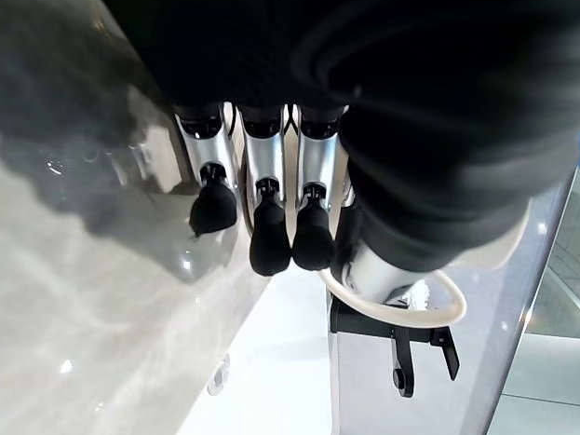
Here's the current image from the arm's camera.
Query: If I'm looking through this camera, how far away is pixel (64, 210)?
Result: roughly 8.7 cm
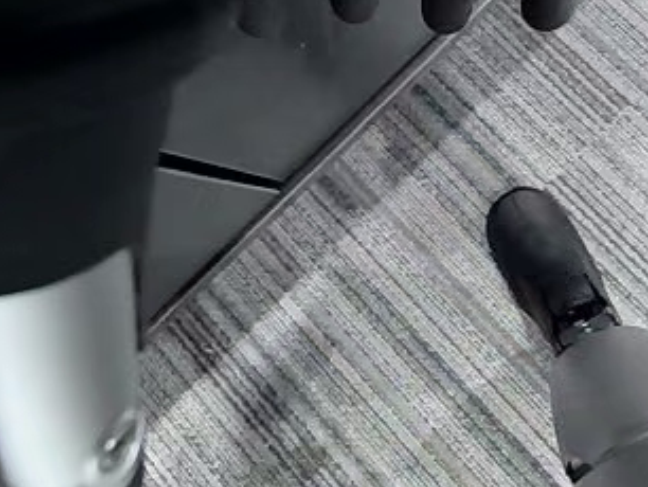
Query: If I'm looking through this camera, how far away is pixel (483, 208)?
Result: roughly 56.2 cm
